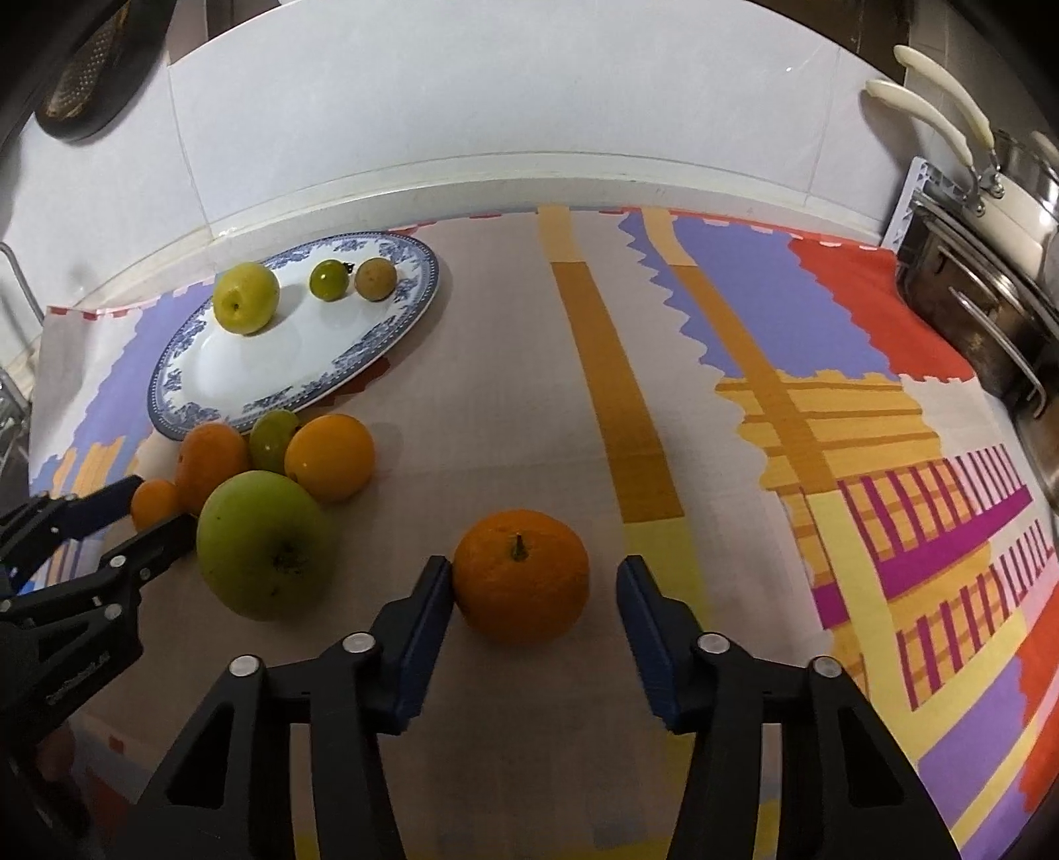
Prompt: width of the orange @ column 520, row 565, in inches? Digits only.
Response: 1.5

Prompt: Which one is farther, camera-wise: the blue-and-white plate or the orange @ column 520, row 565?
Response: blue-and-white plate

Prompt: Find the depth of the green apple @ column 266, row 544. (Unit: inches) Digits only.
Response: 3.8

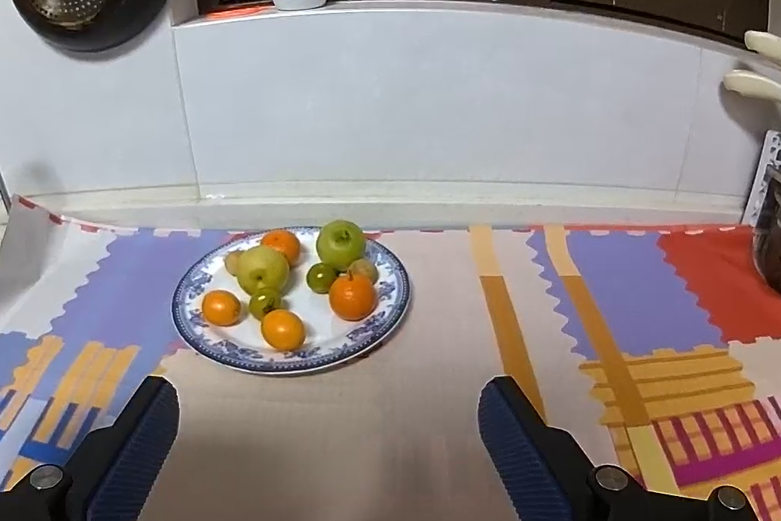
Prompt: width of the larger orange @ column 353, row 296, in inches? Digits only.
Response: 1.6

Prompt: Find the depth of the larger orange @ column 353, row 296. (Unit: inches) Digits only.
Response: 15.3

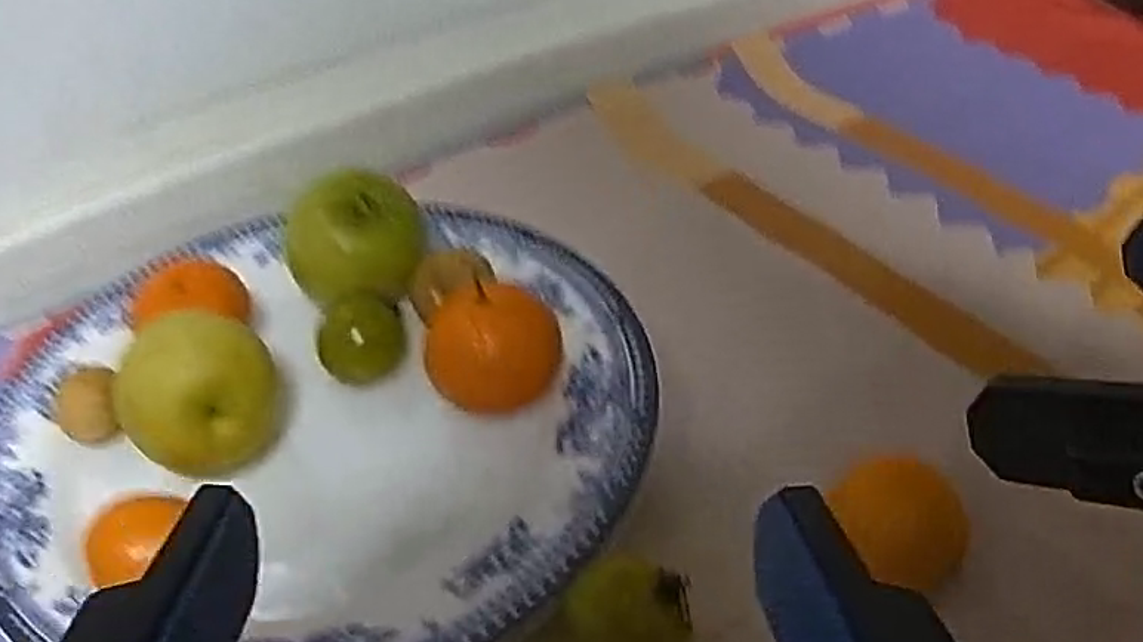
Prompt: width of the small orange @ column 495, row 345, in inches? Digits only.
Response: 1.5

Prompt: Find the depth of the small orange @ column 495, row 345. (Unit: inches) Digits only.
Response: 10.1

